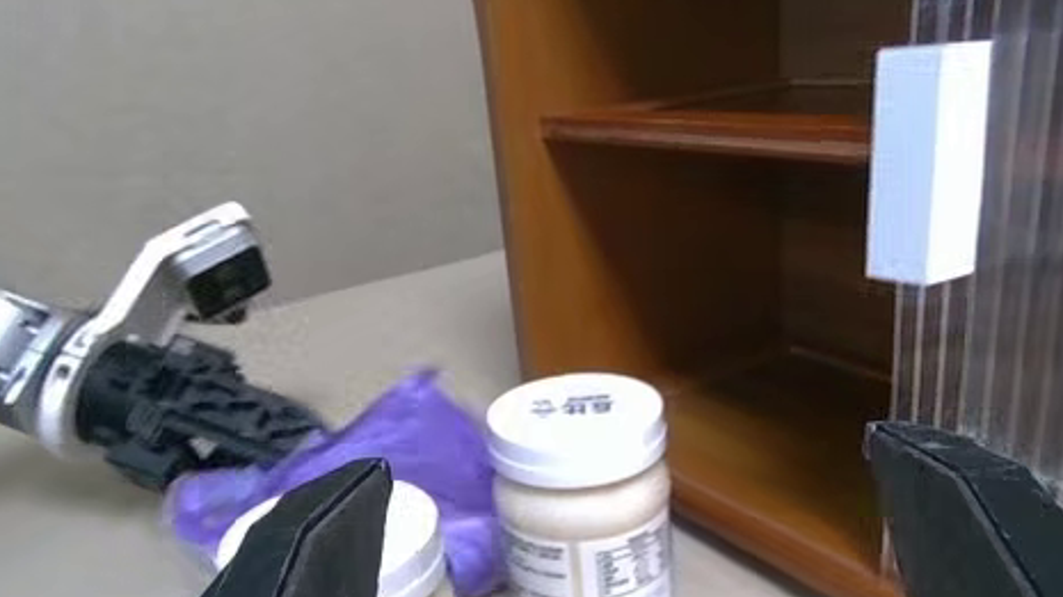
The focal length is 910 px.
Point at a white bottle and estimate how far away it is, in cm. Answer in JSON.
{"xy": [577, 440], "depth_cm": 25.0}
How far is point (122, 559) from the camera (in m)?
0.349
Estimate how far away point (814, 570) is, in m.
0.298
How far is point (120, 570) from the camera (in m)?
0.342
